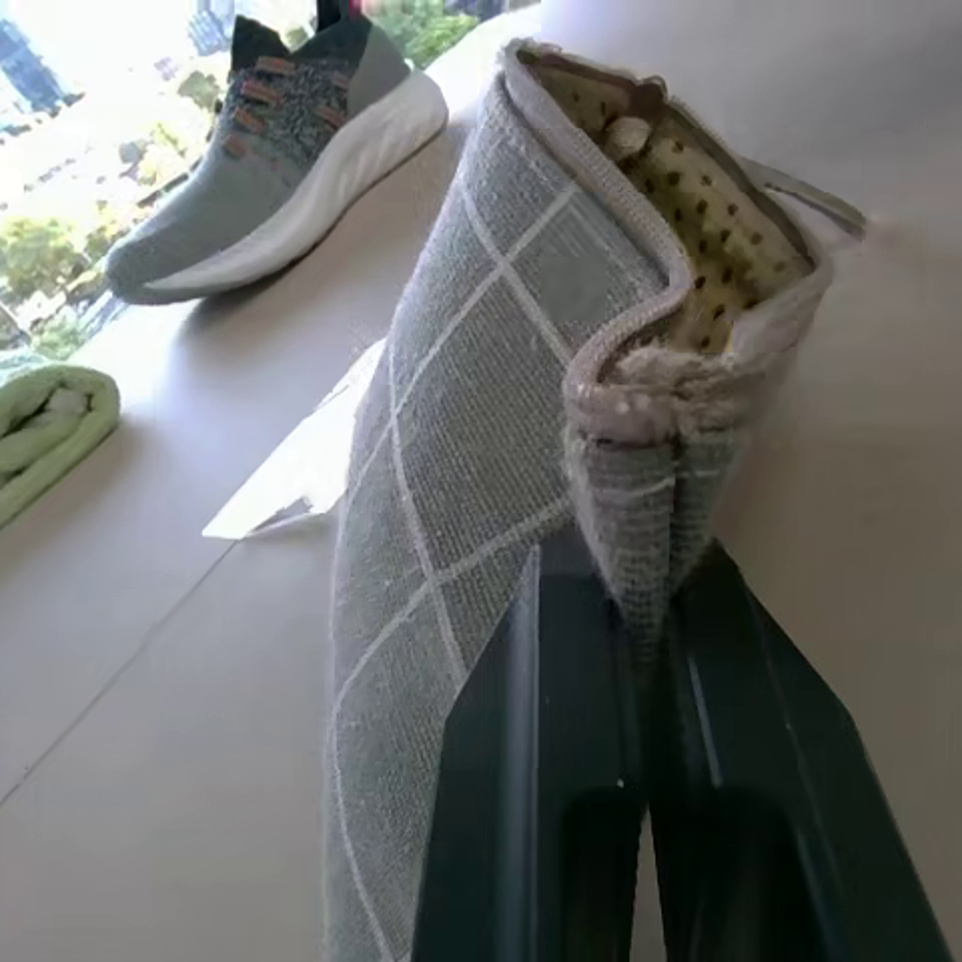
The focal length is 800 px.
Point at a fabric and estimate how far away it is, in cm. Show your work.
Pixel: (530, 399)
Edges: (324, 910), (650, 204)
Size in the image = √((650 - 324)² + (910 - 204)²) = 778 px
Physical size ≈ 11.8 cm
Depth = focal length × physical size / size in the image = 800 × 11.8 / 778 = 12.1 cm
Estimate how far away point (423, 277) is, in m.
0.15
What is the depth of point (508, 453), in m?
0.12
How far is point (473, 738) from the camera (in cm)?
6.3
